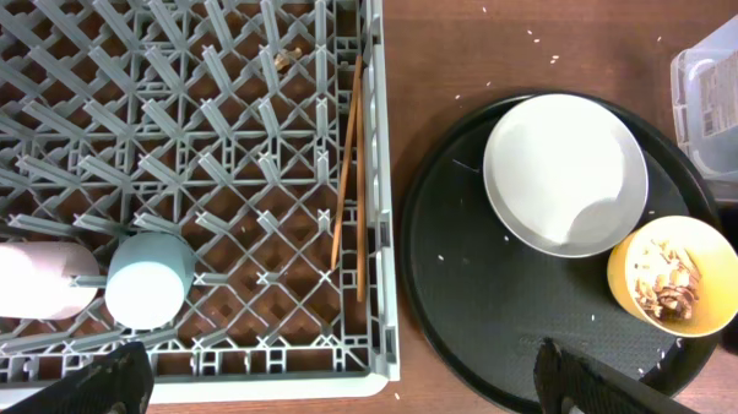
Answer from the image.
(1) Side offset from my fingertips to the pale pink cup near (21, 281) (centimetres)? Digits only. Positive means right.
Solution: -25.9
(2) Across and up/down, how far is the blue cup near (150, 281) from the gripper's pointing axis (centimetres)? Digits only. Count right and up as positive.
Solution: (-15.7, -10.8)
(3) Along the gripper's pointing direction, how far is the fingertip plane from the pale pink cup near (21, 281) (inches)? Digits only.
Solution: 7.4
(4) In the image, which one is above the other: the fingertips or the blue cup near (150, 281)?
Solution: the blue cup near (150, 281)
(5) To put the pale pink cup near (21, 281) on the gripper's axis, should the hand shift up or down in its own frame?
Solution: down
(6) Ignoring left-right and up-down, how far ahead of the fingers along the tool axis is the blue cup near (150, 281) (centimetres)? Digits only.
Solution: 18.8
